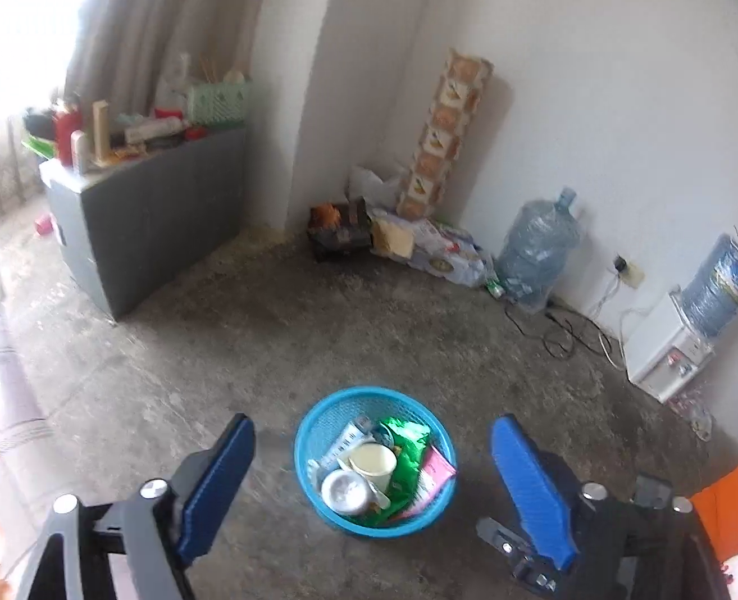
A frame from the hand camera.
[request] distance the silver can at 346,491 and the green wrapper at 408,450
Answer in mm.
[reply] 163 millimetres
[request] Please determine whether the spot at pixel 487,589 is closer to the camera than the grey cabinet at 145,240. Write 1 for yes and 0 for no.
[reply] 1
[request] Report the point-to-point distance between the grey cabinet at 145,240 and the pink wrapper at 434,473. Answer in mm.
[reply] 863 millimetres
[request] From where this photo was taken, how far away is the cream paper cup at 374,463 in mm?
[reply] 484 millimetres
